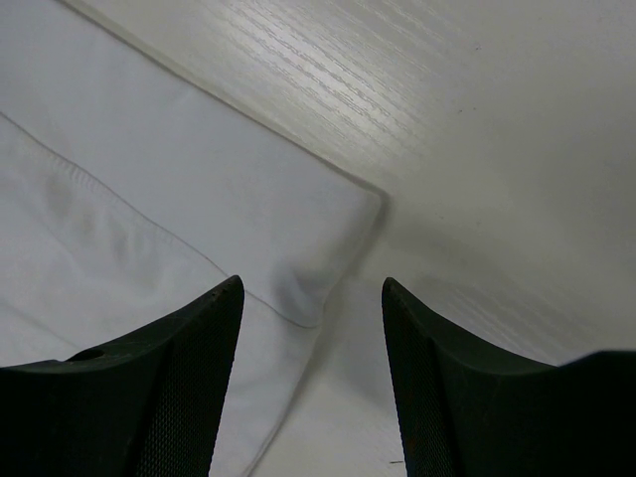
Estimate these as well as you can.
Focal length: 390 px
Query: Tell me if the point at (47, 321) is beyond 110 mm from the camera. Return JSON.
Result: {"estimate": true}
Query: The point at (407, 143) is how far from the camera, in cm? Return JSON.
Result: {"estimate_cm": 15.4}
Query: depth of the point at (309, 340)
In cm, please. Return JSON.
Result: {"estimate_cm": 18.8}
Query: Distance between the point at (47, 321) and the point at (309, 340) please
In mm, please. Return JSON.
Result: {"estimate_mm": 177}
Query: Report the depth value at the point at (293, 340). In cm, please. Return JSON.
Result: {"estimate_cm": 19.1}
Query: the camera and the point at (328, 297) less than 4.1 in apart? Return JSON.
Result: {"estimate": false}
